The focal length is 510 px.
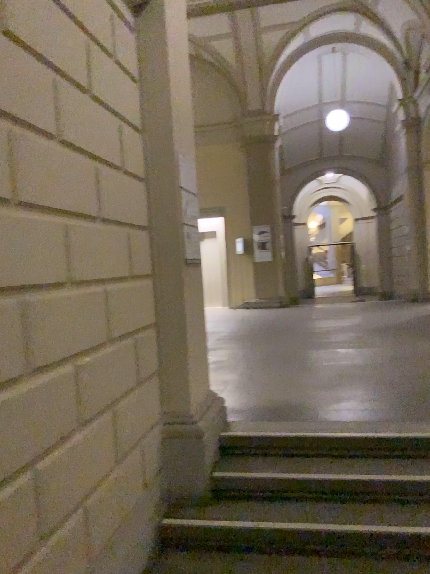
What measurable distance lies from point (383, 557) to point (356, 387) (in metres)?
1.83

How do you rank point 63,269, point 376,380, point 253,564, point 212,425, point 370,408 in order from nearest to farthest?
1. point 63,269
2. point 253,564
3. point 212,425
4. point 370,408
5. point 376,380

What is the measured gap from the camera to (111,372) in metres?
2.40

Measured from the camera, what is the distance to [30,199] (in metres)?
1.75

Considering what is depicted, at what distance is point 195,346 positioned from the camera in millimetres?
3288

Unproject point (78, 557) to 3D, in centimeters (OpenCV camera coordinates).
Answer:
(-52, 103, 196)

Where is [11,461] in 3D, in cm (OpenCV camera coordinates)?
(-62, 53, 157)

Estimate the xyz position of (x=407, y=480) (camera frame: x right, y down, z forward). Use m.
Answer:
(1.09, 1.10, 2.89)

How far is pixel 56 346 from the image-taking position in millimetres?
1884

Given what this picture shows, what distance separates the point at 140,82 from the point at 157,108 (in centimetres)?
20

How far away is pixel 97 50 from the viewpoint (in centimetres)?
239

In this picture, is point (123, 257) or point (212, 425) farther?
point (212, 425)

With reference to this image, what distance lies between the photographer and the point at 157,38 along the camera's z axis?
10.1 feet

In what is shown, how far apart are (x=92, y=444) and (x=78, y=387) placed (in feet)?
0.93

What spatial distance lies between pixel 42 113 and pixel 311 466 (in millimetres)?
2450

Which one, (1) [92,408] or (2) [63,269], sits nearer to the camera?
(2) [63,269]

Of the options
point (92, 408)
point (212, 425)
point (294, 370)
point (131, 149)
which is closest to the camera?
point (92, 408)

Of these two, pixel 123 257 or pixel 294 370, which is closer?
pixel 123 257

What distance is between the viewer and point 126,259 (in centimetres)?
267

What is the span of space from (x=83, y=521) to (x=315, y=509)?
138 cm

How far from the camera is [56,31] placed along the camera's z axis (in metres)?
2.00

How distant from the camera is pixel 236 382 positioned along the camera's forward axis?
4.70m

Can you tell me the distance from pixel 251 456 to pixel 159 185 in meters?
1.80
